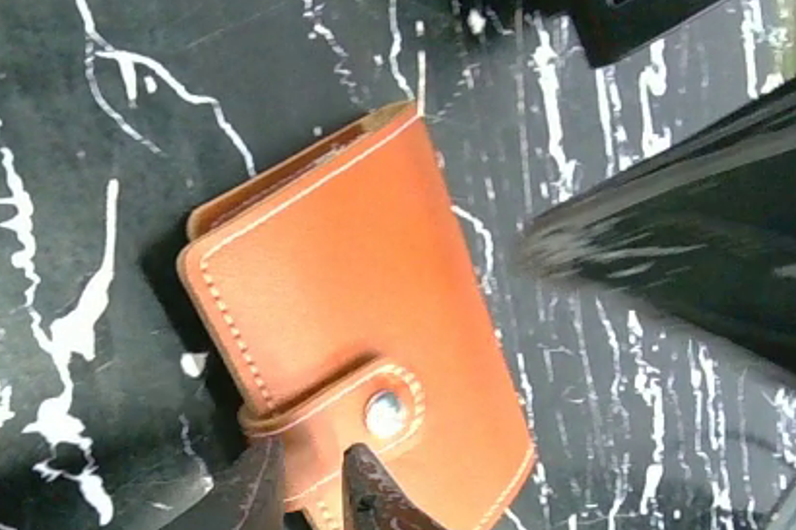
What side-to-side motion aligns the claw with the brown leather card holder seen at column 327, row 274?
right by 0.3 cm
Can you tell how far the brown leather card holder is from the camera?
15.7 cm
